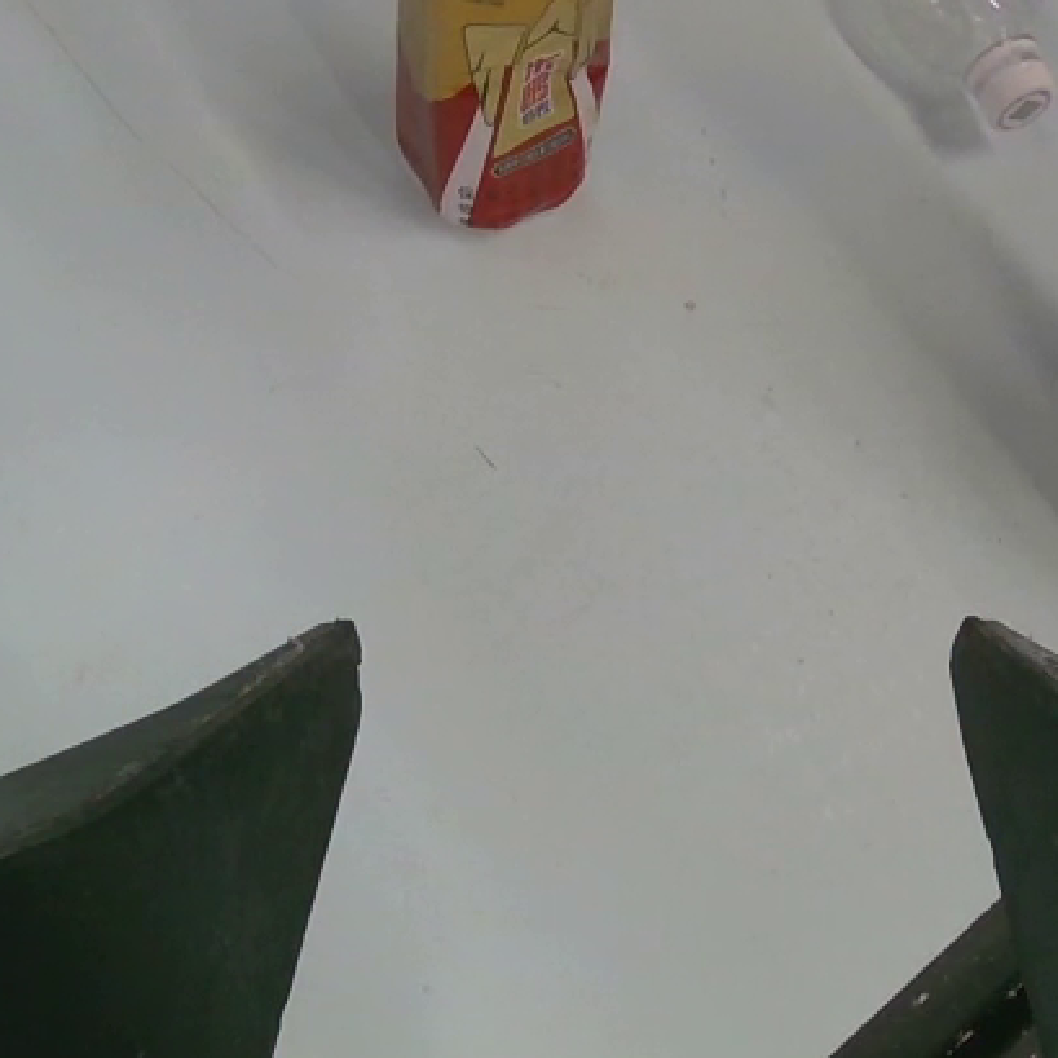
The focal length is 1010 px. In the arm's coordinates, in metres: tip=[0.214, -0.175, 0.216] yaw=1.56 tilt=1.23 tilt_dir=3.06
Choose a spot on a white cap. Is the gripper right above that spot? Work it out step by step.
White cap: pixel (1012, 84)
Going straight down, the gripper lands at: (557, 780)
Error right in the picture: about 0.178 m
Error up in the picture: about 0.279 m
Picture right, in the arm's axes = (cos(yaw), sin(yaw)) = (cos(1.56), sin(1.56)) = (0.011, 1.000)
Picture up, in the arm's axes = (-sin(yaw), cos(yaw)) = (-1.000, 0.011)
Move = error right * picture right + error up * picture up = 0.178 * (0.011, 1.000) + 0.279 * (-1.000, 0.011) = (-0.277, 0.181) m
Goal = tip + move = (0.214, -0.175) + (-0.277, 0.181) = (-0.063, 0.006) m
Distance to move = sqrt((-0.277)^2 + 0.181^2) = 0.331 m
Lined up (within 0.02 m)? 0.331 >= 0.02, so no
